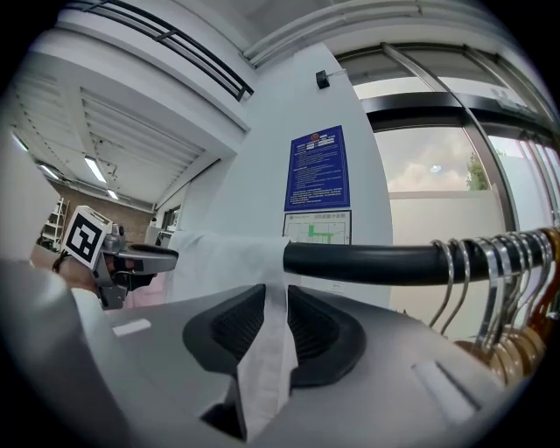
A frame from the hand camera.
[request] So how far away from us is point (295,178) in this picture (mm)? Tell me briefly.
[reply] The distance from the camera to point (295,178) is 645 mm.
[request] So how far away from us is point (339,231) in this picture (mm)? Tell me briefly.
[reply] The distance from the camera to point (339,231) is 467 mm.
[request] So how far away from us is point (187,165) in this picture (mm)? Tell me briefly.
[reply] The distance from the camera to point (187,165) is 1775 mm.
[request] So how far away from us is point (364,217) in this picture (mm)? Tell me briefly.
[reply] The distance from the camera to point (364,217) is 428 mm.
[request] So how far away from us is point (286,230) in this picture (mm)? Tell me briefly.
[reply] The distance from the camera to point (286,230) is 607 mm.
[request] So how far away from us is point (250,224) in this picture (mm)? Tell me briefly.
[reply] The distance from the camera to point (250,224) is 764 mm.
